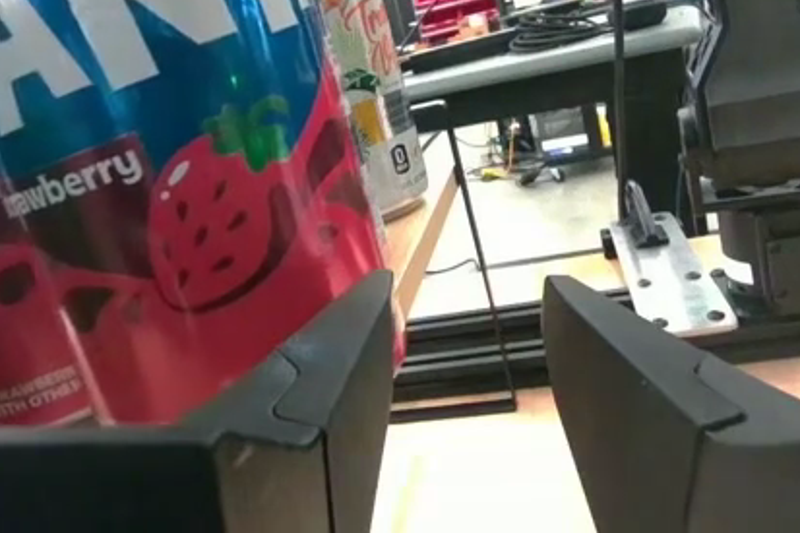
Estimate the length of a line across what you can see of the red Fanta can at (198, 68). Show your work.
True size: about 6.5 cm
Edges: (0, 152), (315, 20)
Apparent size = sqrt((315 - 0)^2 + (152 - 20)^2) = 342 px
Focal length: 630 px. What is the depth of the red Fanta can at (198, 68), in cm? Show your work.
Depth = focal length * true size / apparent size = 630 * 6.5 / 342 = 12.0 cm
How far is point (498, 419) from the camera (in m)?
0.34
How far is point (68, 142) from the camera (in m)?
0.12
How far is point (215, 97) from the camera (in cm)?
11.9
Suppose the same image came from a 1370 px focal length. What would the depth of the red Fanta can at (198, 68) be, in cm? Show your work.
Depth = focal length * true size / apparent size = 1370 * 6.5 / 342 = 26.0 cm
